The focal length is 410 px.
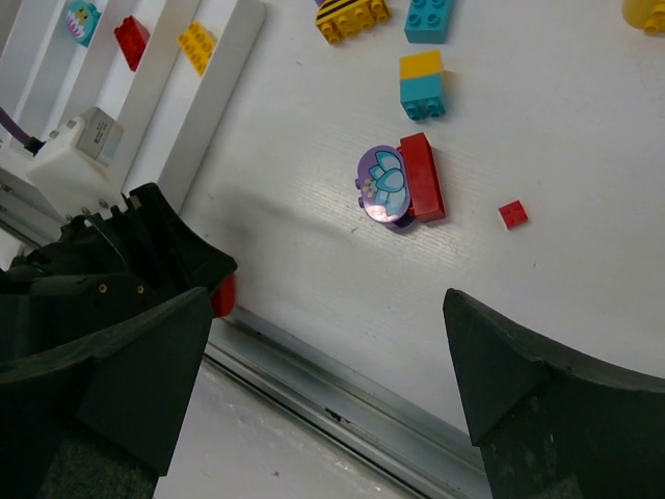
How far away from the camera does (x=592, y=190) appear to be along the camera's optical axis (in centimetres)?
29.0

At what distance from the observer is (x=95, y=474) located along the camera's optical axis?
8.2cm

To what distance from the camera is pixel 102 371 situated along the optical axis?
0.08m

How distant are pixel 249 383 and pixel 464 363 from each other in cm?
30.7

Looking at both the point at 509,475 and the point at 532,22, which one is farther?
the point at 532,22

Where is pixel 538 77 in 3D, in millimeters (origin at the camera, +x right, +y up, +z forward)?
(153, 131, 313)

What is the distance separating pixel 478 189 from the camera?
0.32 meters

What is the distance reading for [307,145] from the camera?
0.38 metres

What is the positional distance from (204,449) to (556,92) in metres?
0.43

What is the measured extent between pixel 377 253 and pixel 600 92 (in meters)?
0.20

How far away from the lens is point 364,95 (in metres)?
0.37

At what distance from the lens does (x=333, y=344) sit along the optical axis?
35.1 centimetres

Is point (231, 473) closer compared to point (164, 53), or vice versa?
point (231, 473)

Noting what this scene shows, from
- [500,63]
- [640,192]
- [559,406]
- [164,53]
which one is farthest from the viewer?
[164,53]

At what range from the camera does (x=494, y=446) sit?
10.1 centimetres

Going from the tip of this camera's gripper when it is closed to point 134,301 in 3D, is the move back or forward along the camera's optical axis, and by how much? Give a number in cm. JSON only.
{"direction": "forward", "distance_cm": 6.2}

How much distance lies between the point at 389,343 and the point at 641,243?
194 mm

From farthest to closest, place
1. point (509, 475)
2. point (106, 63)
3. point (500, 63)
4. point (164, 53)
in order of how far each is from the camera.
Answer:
point (106, 63)
point (164, 53)
point (500, 63)
point (509, 475)

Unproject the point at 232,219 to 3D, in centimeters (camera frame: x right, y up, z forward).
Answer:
(-10.9, 2.7, 40.6)

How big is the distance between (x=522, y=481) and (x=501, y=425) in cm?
1.3

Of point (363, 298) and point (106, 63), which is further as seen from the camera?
point (106, 63)

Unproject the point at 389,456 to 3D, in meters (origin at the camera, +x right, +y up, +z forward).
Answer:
(0.039, -0.173, 0.333)

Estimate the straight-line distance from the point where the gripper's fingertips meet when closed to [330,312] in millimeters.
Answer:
209

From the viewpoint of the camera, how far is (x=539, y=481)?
0.262 feet

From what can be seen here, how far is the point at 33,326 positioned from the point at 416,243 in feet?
0.83

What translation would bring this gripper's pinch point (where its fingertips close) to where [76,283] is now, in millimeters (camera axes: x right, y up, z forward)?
(-122, 1, 46)

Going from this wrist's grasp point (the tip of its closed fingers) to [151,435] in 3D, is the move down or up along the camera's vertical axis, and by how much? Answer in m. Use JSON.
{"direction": "down", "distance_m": 0.030}
